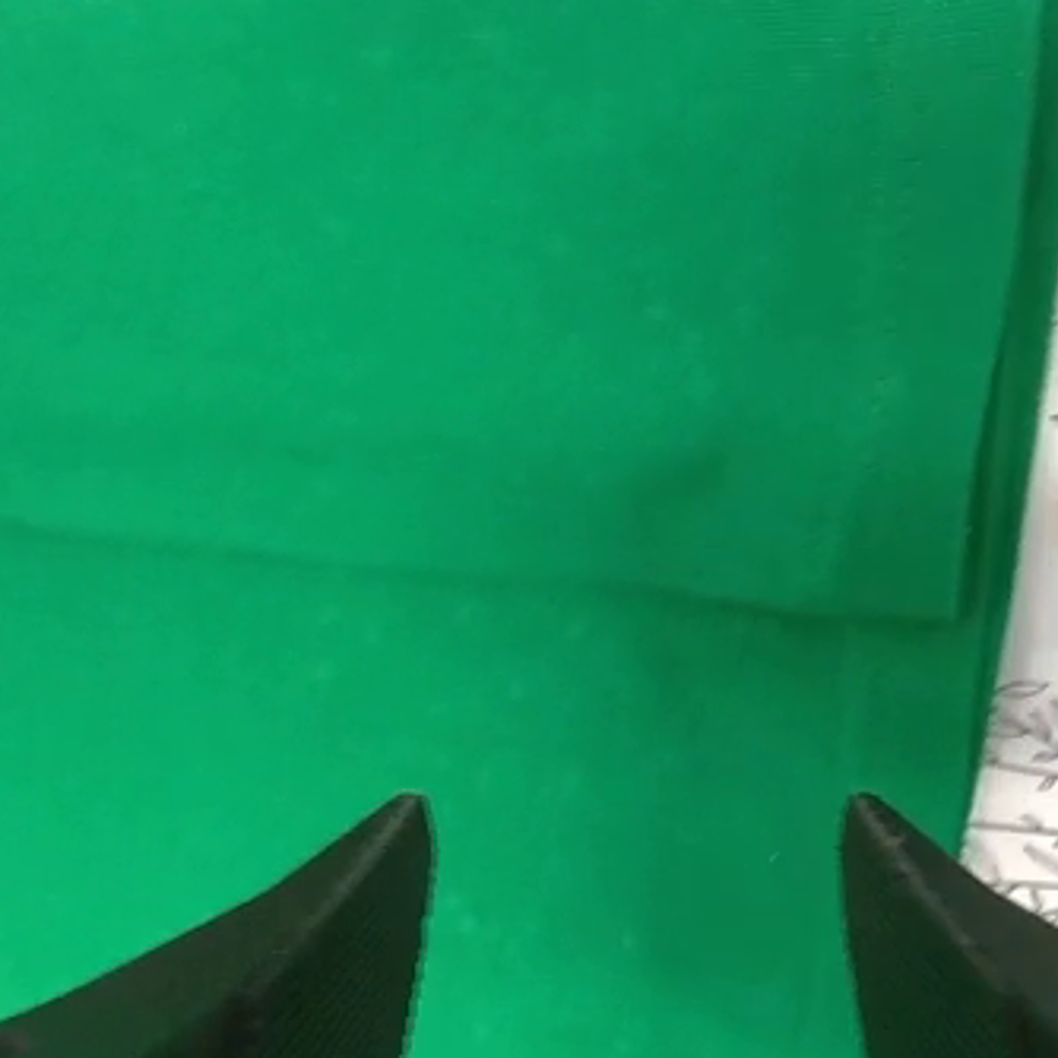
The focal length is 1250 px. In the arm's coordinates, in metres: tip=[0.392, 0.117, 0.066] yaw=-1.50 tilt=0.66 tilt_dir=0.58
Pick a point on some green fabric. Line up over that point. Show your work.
Green fabric: at (251, 378)
Where the gripper would land: (750, 695)
Error right in the picture ≈ -0.084 m
Error up in the picture ≈ 0.046 m
Picture right, in the arm's axes = (cos(yaw), sin(yaw)) = (cos(-1.50), sin(-1.50)) = (0.071, -0.997)
Picture up, in the arm's axes = (-sin(yaw), cos(yaw)) = (0.997, 0.071)
Move = error right * picture right + error up * picture up = -0.084 * (0.071, -0.997) + 0.046 * (0.997, 0.071) = (0.040, 0.087) m
New position = tip + move = (0.392, 0.117) + (0.040, 0.087) = (0.432, 0.204) m
Length of the move = sqrt(0.040^2 + 0.087^2) = 0.096 m
Lined up to begin with (within 0.02 m)? 0.096 >= 0.02, so no
